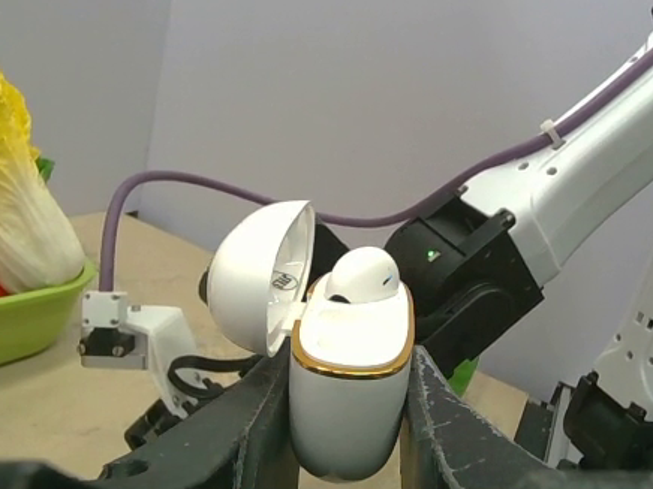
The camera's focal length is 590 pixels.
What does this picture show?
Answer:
A gripper holds an open white earbud case with a gold rim above a tan table, with robot arms behind it and a leafy vegetable in a green container at the left.
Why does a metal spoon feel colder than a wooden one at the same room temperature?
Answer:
Metal conducts heat away from your hand faster than wood does.
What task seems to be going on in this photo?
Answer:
A robot seems to be handling an open earbud case.
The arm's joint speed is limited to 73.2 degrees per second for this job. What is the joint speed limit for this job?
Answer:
73.2 degrees per second
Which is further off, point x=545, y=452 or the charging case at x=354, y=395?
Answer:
point x=545, y=452
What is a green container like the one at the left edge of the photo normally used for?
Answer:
Holding food or small items
